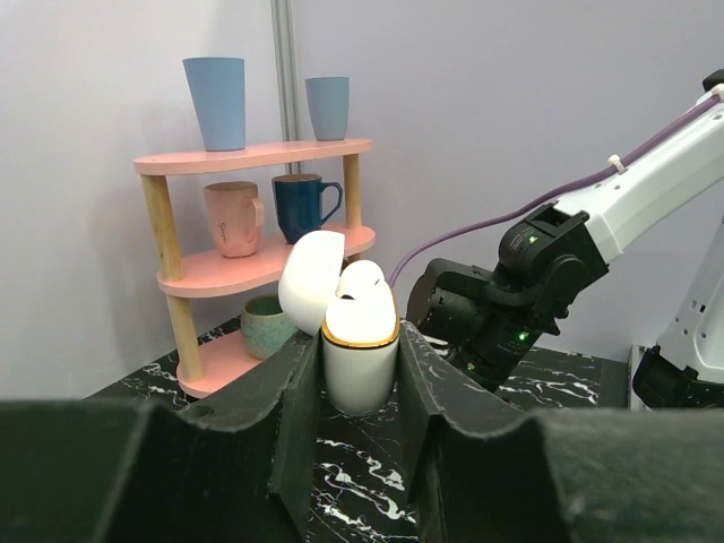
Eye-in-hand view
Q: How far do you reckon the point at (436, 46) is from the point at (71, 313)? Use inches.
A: 29.7 inches
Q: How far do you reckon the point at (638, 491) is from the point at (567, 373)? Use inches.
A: 30.3 inches
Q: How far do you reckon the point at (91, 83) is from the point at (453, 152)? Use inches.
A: 23.7 inches
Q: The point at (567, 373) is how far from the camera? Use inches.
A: 28.2 inches
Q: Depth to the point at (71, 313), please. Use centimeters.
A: 65.9 centimeters
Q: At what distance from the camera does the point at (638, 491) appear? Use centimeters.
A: 3.0 centimeters
